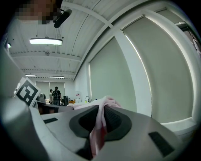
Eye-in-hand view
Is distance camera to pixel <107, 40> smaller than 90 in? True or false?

true

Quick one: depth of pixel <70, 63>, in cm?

238.8 cm.

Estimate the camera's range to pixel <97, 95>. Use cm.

About 152.7 cm.

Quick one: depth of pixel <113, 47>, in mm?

About 1062 mm from the camera.

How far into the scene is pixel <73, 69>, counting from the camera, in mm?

Somewhere near 3237 mm.

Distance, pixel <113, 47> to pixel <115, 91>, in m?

1.104 m

